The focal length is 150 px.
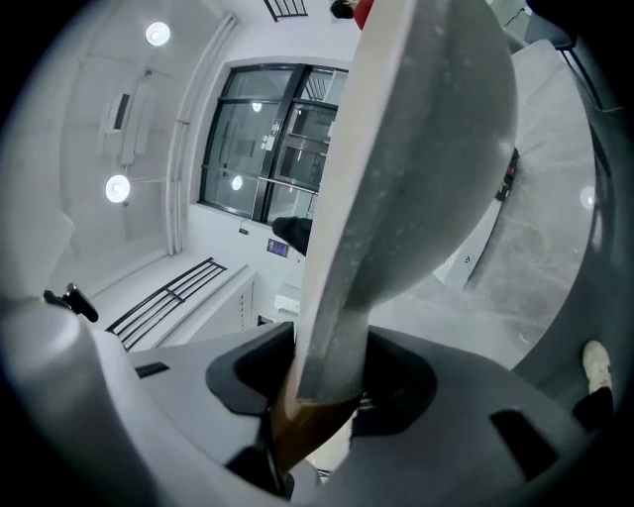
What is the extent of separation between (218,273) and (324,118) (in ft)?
12.749

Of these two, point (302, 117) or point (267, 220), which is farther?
point (267, 220)

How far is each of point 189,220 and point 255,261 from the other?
211.8 cm

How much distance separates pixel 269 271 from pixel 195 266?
1.772 metres

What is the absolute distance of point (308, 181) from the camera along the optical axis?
8.913 ft

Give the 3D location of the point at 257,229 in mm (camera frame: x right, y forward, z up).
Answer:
(-1292, 2876, 491)

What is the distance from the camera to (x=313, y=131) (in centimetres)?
233.7

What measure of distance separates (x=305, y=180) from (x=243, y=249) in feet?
6.464

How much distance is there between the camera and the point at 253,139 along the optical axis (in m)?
2.525

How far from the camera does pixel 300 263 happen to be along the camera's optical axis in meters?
3.017

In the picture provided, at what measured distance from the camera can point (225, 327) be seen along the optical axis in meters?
2.974

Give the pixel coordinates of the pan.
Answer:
(417, 178)

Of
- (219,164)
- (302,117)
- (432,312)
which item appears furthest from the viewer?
(219,164)

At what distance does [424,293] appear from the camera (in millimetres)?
393

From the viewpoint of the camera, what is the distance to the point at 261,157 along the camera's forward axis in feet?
8.733

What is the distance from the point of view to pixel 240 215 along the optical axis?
10.309ft

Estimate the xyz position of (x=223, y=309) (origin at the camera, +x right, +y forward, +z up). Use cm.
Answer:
(-171.5, 227.9, -98.4)

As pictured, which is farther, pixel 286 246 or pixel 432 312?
pixel 286 246
